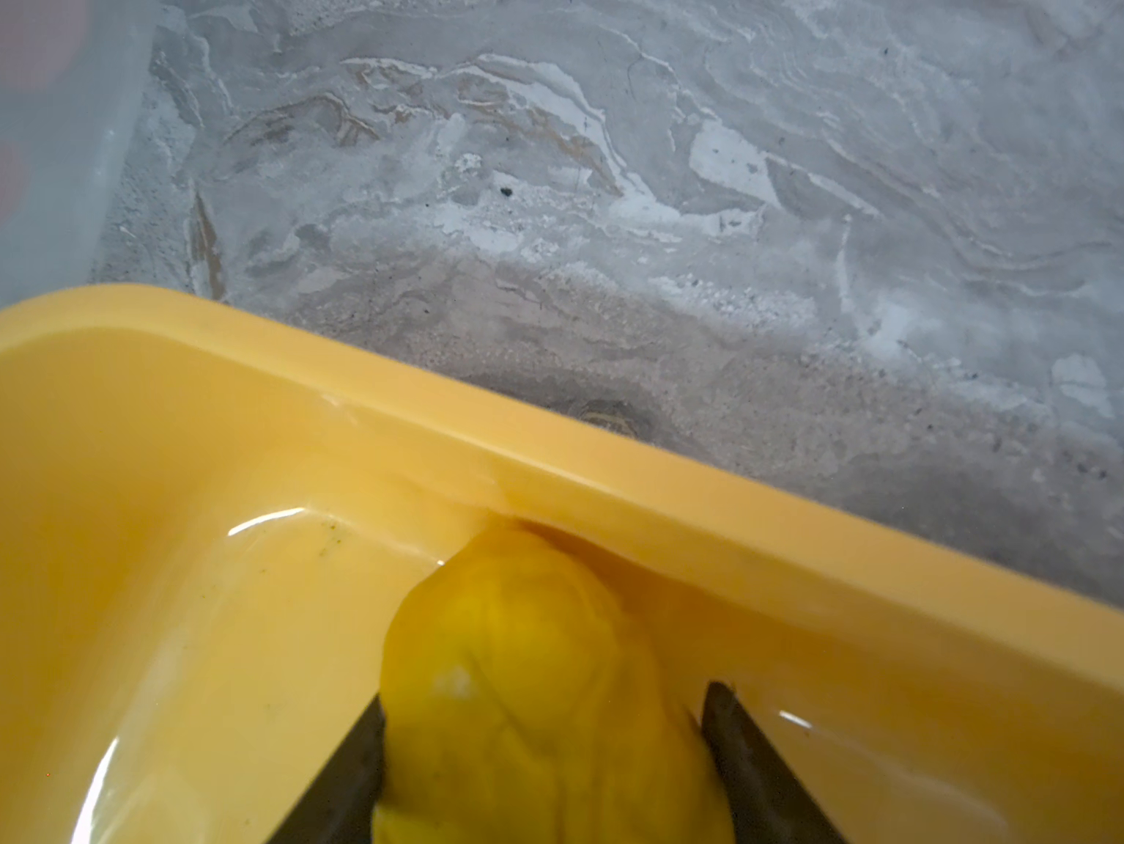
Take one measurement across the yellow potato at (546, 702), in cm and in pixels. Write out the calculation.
Real span ~ 4.4 cm
Opposite edges: (382, 702), (673, 702)
Apparent span = 673 - 382 = 291 px
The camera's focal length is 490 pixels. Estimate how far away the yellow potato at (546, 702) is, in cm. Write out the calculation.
Distance = focal length * real span / apparent span = 490 * 4.4 / 291 = 7.4 cm
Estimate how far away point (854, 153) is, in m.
0.152
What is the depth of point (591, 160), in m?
0.164
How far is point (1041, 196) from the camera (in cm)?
14.1
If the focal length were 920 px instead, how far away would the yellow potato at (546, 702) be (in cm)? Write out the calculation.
Distance = focal length * real span / apparent span = 920 * 4.4 / 291 = 13.9 cm
